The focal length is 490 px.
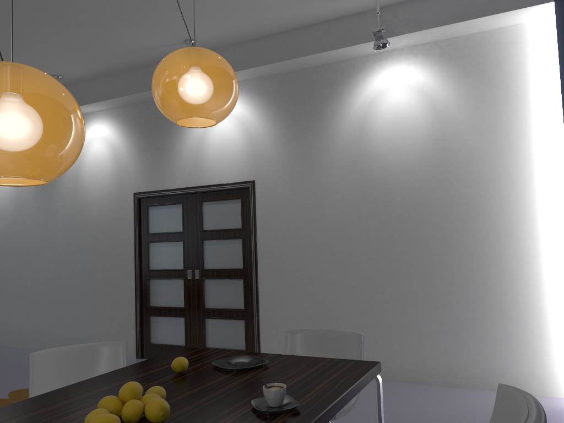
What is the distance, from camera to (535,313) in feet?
13.6

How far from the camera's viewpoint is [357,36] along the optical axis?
4629 millimetres

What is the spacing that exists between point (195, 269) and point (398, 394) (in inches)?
105

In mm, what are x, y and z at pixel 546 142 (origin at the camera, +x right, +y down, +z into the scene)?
(2249, -587, 4151)

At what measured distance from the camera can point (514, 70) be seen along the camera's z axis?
169 inches

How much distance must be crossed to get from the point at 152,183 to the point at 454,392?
4.08m

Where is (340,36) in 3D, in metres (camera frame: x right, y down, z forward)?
(0.56, -1.69, 4.71)

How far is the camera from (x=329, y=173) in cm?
502

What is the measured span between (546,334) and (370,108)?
8.41ft

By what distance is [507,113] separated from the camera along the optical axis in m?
4.30

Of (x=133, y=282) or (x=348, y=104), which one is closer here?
(x=348, y=104)

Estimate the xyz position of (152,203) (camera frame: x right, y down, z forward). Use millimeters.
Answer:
(-1603, -99, 6061)

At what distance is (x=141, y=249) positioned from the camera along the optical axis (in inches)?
240

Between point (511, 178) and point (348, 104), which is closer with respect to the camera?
point (511, 178)

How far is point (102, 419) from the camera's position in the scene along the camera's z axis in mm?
1418

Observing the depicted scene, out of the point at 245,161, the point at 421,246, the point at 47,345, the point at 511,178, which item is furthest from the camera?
the point at 47,345

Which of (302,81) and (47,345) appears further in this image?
(47,345)

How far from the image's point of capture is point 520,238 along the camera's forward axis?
4207 millimetres

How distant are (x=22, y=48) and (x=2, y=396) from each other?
351 centimetres

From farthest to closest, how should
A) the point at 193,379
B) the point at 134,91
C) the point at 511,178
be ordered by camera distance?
the point at 134,91, the point at 511,178, the point at 193,379

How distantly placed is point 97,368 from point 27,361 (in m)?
4.04

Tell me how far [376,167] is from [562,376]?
94.2 inches

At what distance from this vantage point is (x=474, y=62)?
444cm
